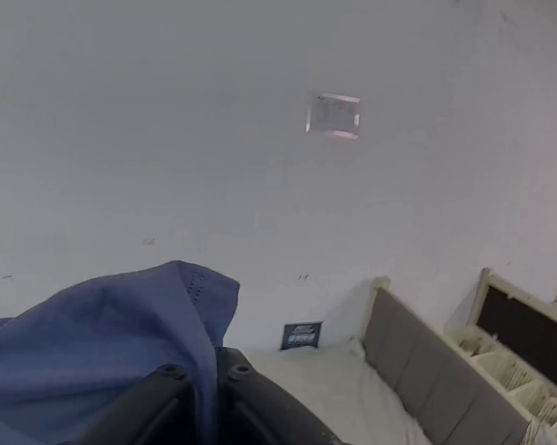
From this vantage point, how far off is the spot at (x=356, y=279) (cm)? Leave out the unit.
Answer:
128.5
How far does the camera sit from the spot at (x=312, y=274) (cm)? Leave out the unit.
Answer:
122.3
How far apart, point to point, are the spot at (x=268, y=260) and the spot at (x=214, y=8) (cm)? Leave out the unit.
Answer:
97.1
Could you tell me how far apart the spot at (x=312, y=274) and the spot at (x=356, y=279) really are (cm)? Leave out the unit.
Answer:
21.0
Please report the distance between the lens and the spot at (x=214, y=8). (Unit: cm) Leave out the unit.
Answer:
90.2
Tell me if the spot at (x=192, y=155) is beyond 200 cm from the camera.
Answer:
Nope
